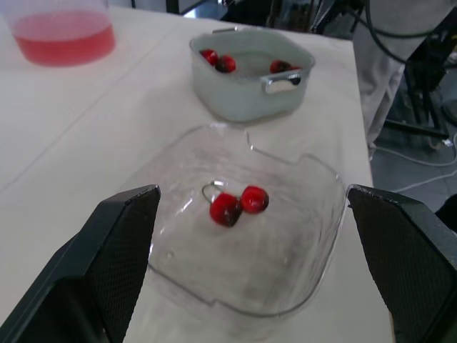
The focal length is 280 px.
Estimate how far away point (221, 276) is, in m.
0.244
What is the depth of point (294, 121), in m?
0.408
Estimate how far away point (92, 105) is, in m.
0.410
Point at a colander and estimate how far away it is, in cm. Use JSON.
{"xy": [236, 100], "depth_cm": 35.5}
